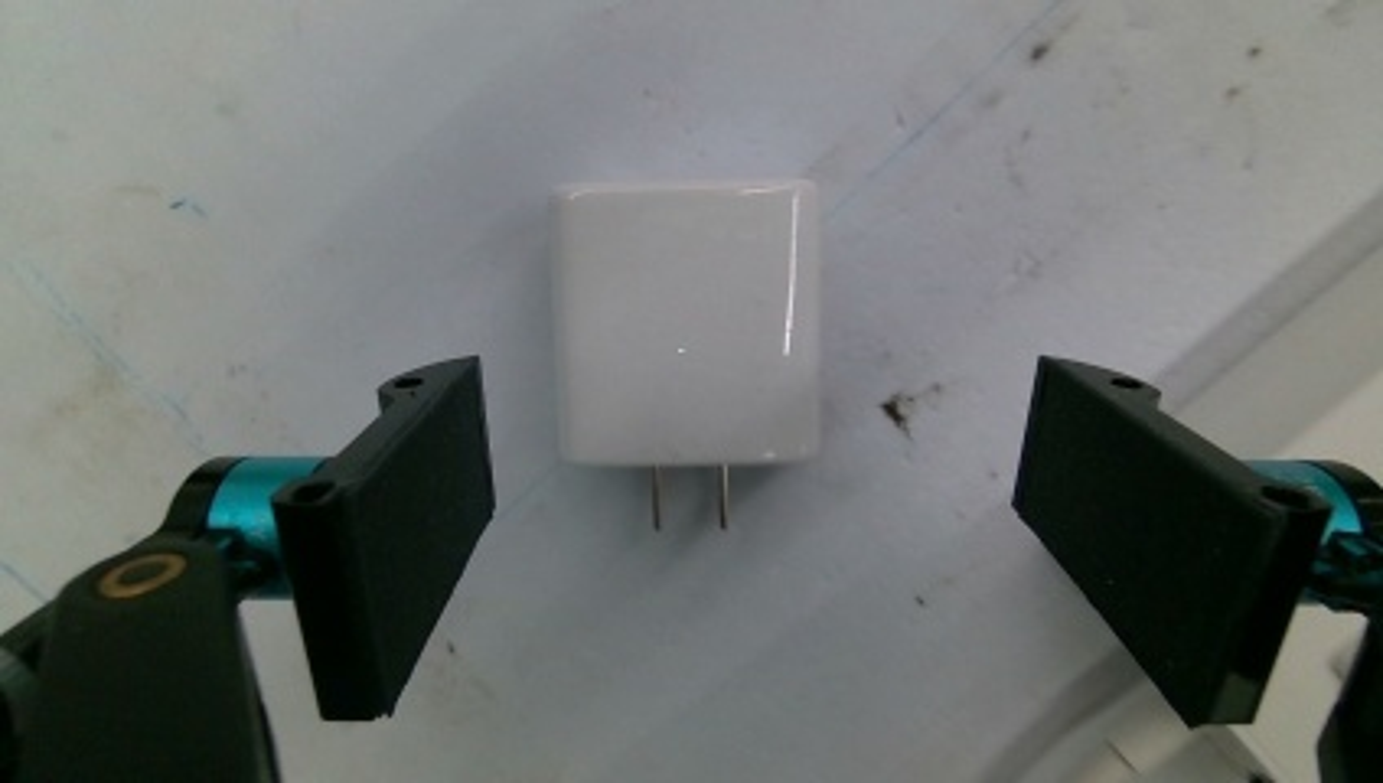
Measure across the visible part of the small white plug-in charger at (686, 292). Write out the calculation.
True size ~ 4.7 cm
Edges: (686, 184), (686, 464)
Apparent size = 464 - 184 = 280 px
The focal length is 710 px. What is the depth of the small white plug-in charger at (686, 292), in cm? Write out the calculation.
Distance = focal length * true size / apparent size = 710 * 4.7 / 280 = 11.9 cm
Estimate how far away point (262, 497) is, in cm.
7.9
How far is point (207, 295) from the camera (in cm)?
14.7
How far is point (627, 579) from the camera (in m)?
0.154
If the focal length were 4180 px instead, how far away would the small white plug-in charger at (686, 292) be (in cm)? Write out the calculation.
Distance = focal length * true size / apparent size = 4180 * 4.7 / 280 = 70.2 cm
